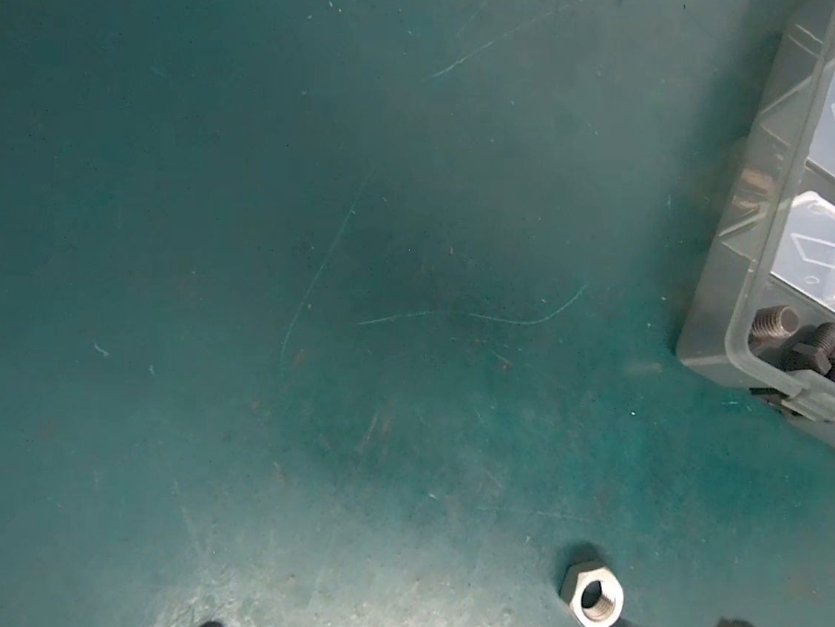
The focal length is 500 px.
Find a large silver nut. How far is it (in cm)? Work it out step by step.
Pixel: (591, 591)
Edge pixels: (574, 565), (613, 624)
Apparent size = √((613 - 574)² + (624 - 565)²) = 71 px
Physical size ≈ 2.9 cm
Distance = focal length · physical size / apparent size = 500 · 2.9 / 71 = 20.4 cm
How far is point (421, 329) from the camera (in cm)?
21.3
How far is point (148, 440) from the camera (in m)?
0.19
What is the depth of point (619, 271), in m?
0.24
